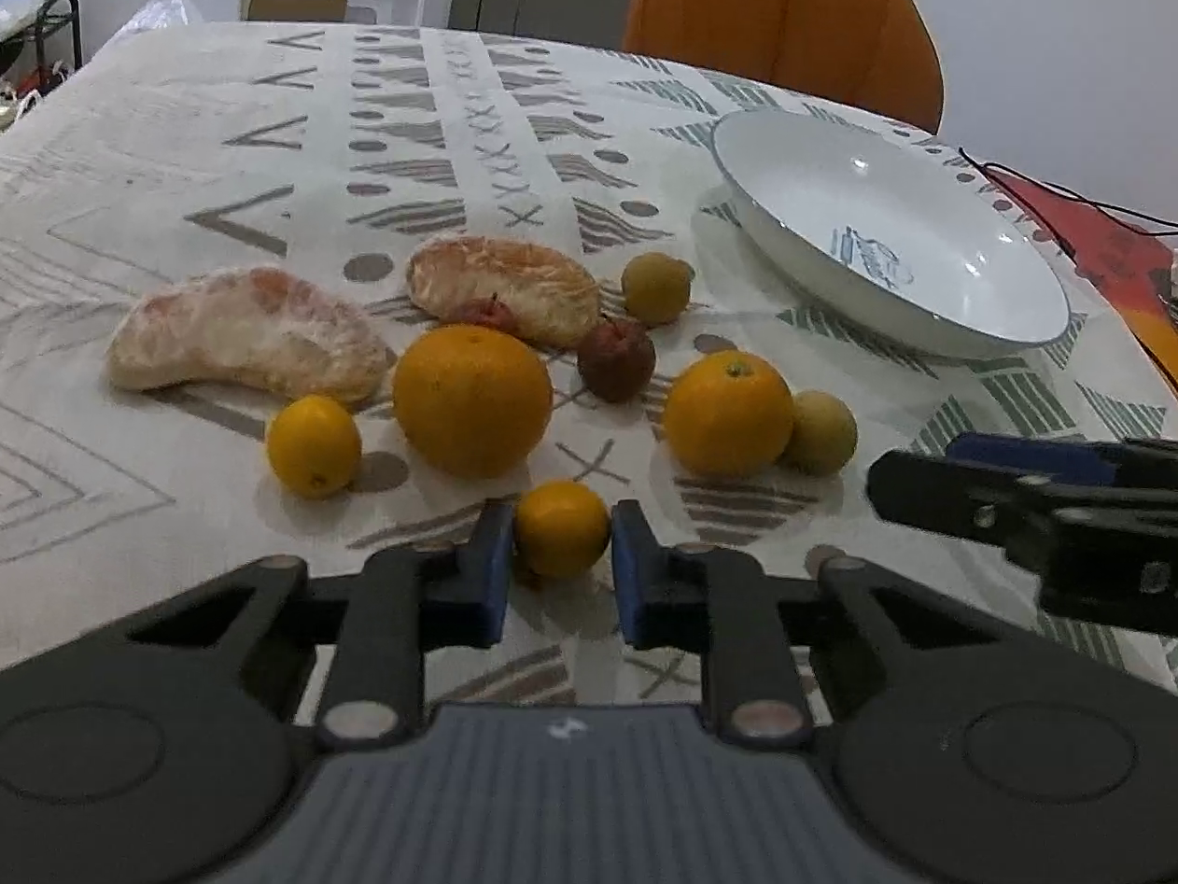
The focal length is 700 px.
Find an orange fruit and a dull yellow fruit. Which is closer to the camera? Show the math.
Orange fruit: pixel (471, 396), depth ≈ 17.4 cm
Dull yellow fruit: pixel (824, 434), depth ≈ 20.6 cm
Depths: 17.4 < 20.6
Closer to the camera: orange fruit
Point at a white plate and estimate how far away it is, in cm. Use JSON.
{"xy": [861, 218], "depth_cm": 36.9}
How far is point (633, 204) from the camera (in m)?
0.32
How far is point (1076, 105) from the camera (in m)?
0.84
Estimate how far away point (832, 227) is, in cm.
35.4
